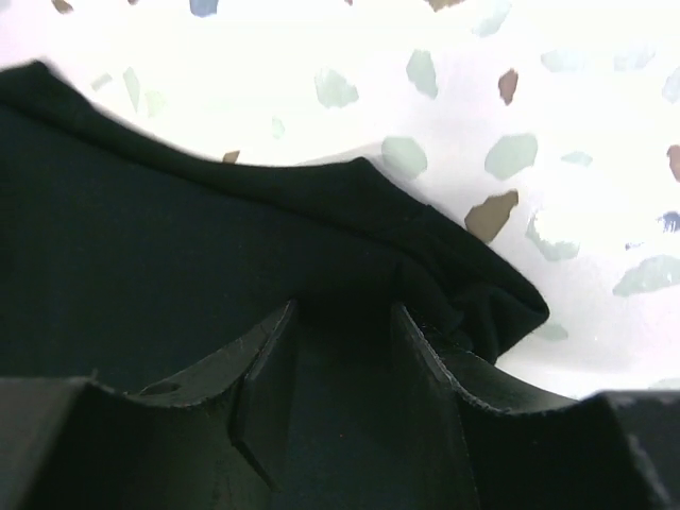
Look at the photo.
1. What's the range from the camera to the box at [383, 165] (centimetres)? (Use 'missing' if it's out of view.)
missing
2. Where in the image can you see a black cloth? (Use 'missing' if it's out of view.)
[159, 213]
